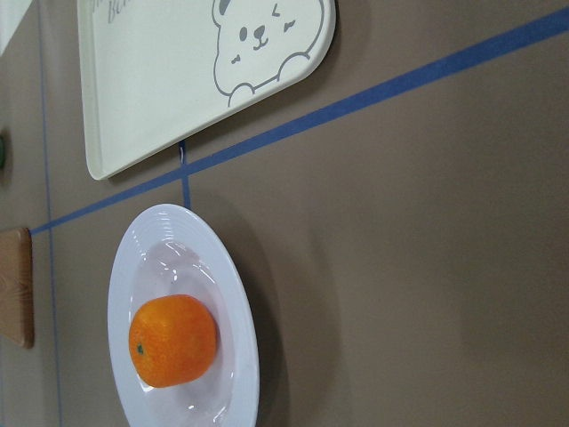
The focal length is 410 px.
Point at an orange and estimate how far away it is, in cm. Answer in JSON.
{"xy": [172, 334], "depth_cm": 29.7}
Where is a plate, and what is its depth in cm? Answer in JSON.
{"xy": [171, 253], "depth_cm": 35.4}
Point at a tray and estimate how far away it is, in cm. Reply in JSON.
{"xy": [171, 67], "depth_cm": 38.8}
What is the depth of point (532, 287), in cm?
18.0
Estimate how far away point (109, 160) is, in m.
0.485
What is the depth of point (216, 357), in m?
0.327
